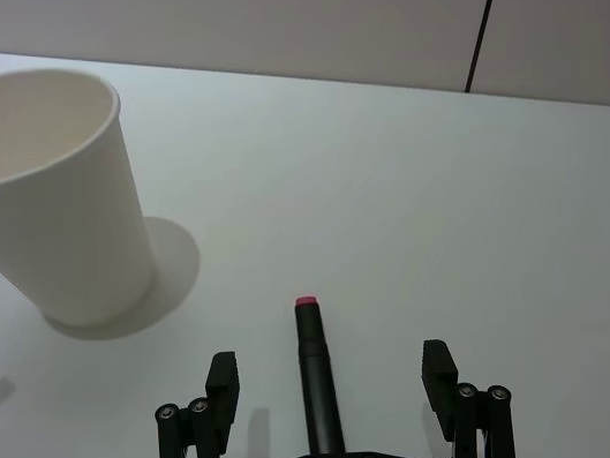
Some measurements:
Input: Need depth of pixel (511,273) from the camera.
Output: 32.0 centimetres
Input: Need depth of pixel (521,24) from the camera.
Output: 38.6 centimetres
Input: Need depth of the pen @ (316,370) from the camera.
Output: 25.5 centimetres
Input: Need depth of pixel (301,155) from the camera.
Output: 39.6 centimetres
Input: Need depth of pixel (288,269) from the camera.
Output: 32.2 centimetres
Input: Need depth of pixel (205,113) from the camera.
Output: 43.9 centimetres
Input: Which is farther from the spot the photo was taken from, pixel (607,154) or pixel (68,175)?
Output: pixel (607,154)
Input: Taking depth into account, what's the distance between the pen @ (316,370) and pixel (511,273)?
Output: 16.3 centimetres
